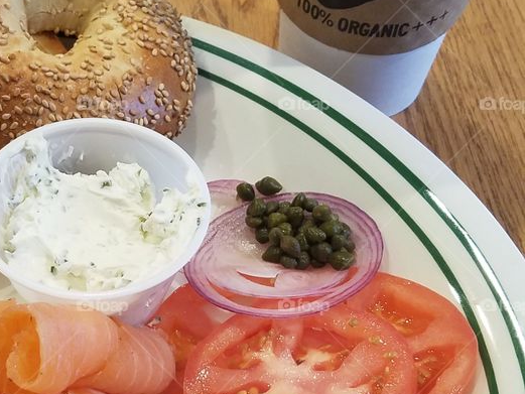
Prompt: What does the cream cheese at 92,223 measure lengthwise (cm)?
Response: Around 6.0 cm

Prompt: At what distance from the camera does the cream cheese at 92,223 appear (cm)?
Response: Around 39.8 cm

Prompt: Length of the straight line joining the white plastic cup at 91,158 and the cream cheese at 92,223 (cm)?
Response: Around 3.6 cm

